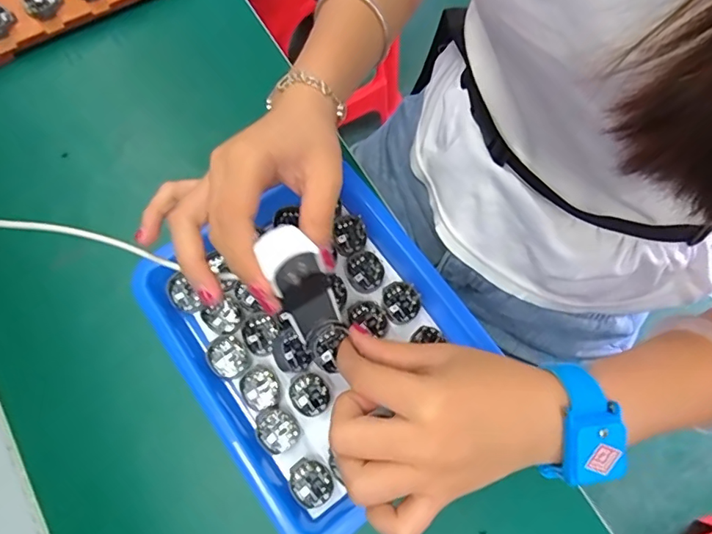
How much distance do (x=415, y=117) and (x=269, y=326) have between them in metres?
0.26

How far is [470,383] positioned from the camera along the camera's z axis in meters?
0.25

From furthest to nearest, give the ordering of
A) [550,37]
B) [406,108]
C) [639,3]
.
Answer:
[406,108], [550,37], [639,3]

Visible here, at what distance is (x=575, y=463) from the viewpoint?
0.25 metres

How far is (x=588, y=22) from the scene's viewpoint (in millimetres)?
211

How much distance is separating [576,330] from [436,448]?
0.851ft

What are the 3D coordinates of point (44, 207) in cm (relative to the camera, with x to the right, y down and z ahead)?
(-23.2, -4.5, 37.9)

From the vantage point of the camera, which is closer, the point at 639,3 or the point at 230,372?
the point at 639,3

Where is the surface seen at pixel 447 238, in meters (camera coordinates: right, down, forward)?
(0.075, -0.024, 0.417)

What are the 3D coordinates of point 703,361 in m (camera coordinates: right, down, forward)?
(0.188, 0.051, 0.275)

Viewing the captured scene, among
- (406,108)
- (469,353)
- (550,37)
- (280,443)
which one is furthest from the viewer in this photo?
(406,108)

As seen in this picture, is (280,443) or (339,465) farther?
(280,443)

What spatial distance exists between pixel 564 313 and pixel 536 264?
0.07 m

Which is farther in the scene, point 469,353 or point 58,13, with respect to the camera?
point 58,13

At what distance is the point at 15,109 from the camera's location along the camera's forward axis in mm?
408

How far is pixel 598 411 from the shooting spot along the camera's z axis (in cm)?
24.9

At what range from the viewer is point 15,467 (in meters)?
0.32

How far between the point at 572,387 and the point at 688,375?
6.8cm

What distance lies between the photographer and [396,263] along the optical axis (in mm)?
369

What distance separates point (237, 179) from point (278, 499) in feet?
0.67

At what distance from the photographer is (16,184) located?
1.250ft

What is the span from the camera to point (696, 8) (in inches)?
6.83

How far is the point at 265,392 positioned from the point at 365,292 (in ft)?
0.32
